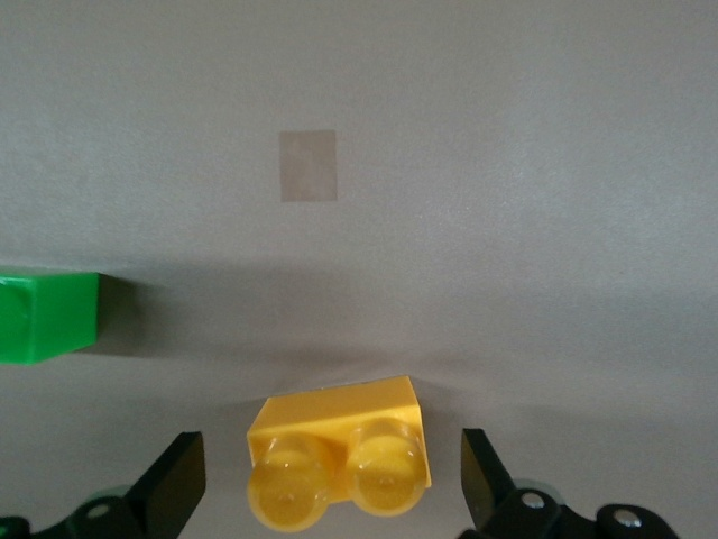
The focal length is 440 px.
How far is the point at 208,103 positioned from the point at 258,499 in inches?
5.93

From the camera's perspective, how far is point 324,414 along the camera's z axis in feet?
0.52

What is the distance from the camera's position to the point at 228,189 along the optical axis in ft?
0.59

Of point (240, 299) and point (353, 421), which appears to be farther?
point (240, 299)

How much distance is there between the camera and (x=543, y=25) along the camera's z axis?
0.589ft

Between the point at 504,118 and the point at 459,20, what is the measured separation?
44mm

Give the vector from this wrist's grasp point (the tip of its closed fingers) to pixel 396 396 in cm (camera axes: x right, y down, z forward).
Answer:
(2.3, -1.6, 0.2)

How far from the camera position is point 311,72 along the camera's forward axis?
17.8cm

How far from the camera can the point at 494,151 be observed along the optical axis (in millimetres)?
181

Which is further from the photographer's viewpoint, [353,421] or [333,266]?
[333,266]

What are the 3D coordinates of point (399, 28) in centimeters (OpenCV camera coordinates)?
(1.5, -10.1, 17.8)

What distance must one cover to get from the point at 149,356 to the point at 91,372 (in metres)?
0.03

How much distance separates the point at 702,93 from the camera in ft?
0.60

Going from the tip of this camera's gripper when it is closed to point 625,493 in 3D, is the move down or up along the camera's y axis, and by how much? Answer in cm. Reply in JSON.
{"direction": "down", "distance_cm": 3.4}

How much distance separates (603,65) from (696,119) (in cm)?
4.6

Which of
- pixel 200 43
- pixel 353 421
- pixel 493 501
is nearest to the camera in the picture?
pixel 493 501

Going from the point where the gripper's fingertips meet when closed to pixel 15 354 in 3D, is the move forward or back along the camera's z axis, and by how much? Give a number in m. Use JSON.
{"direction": "back", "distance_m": 0.019}

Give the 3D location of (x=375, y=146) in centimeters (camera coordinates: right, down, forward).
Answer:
(0.5, -5.3, 18.0)

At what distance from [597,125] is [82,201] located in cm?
21.8

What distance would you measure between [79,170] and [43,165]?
1.5 cm

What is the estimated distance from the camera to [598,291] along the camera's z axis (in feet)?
0.61

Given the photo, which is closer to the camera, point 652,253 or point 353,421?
point 353,421

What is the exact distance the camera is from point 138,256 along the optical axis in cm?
18.0

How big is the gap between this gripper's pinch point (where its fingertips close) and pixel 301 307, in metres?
0.05

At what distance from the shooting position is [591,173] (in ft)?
0.60

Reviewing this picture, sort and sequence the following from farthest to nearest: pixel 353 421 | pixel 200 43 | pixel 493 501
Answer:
pixel 200 43, pixel 353 421, pixel 493 501

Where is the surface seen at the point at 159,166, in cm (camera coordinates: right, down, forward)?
(-8.4, -4.4, 17.9)
